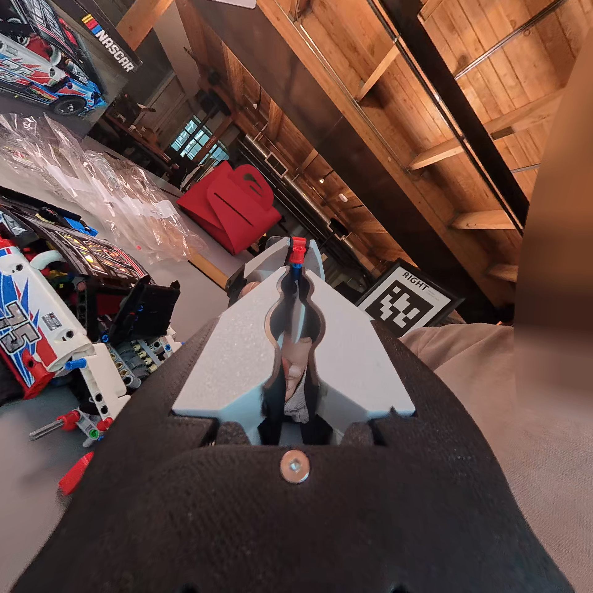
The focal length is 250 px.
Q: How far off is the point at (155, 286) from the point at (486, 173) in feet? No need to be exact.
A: 12 ft
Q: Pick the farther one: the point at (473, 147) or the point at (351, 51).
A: the point at (351, 51)
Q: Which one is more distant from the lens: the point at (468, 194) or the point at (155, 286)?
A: the point at (468, 194)
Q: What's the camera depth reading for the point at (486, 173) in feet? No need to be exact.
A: 9 ft
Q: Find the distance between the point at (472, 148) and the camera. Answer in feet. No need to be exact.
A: 8 ft
